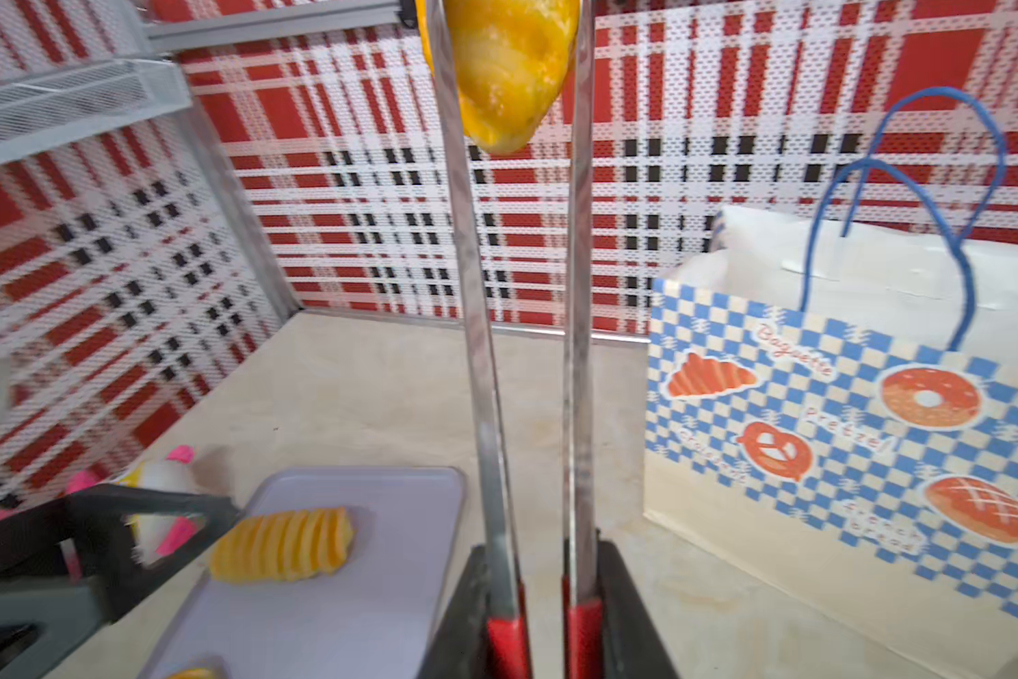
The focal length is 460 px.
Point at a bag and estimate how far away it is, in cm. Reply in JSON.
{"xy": [930, 475], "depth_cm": 29.0}
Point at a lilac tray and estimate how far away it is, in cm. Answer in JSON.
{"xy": [314, 649], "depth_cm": 43.1}
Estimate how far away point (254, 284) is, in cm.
88.3
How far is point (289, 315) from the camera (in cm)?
93.8
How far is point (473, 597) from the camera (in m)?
0.078
